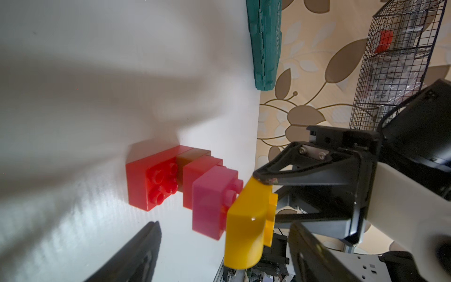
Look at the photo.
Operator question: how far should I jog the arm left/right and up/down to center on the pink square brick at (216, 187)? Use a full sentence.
The gripper is lined up with the pink square brick at (216, 187) once it moves 0.2 in to the left and 0.8 in up.
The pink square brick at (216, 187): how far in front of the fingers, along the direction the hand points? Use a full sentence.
The fingertips would draw even with the pink square brick at (216, 187) after a forward move of 0.5 in.
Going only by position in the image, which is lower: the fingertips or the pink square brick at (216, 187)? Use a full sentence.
The fingertips are lower in the image.
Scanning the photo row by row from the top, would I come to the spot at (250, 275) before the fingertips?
No.
